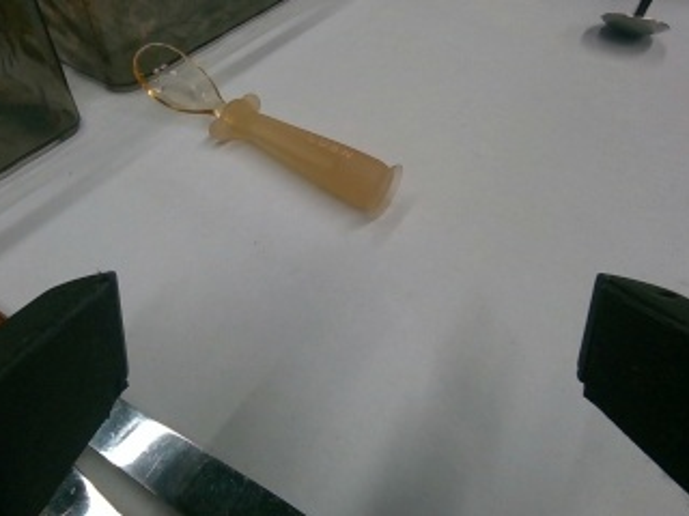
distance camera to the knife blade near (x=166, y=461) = 0.11 m.
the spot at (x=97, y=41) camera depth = 0.19 m.
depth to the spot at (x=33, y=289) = 0.14 m.
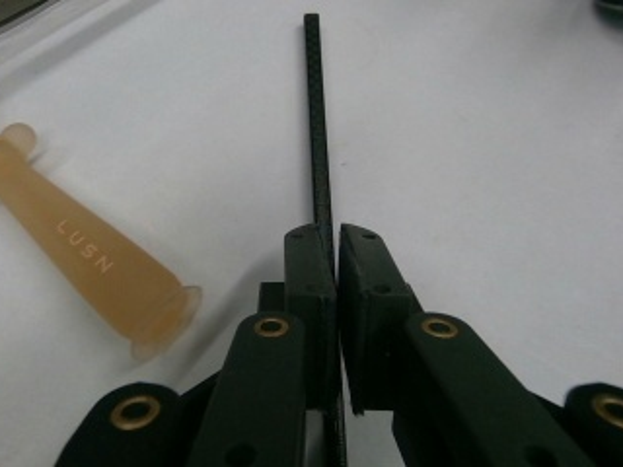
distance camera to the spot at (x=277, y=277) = 0.11 m.
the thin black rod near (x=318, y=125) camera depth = 0.14 m.
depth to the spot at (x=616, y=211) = 0.14 m.
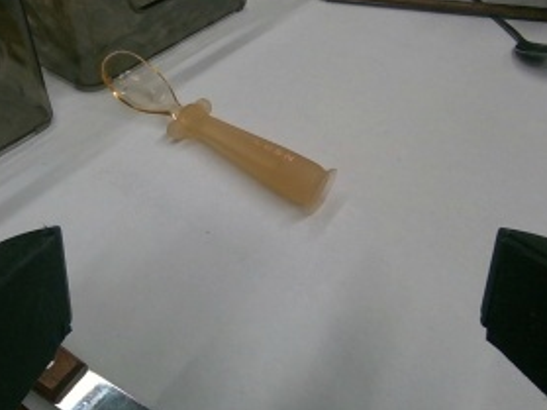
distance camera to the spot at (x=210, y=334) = 0.14 m.
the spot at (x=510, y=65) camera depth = 0.30 m.
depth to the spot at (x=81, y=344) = 0.13 m.
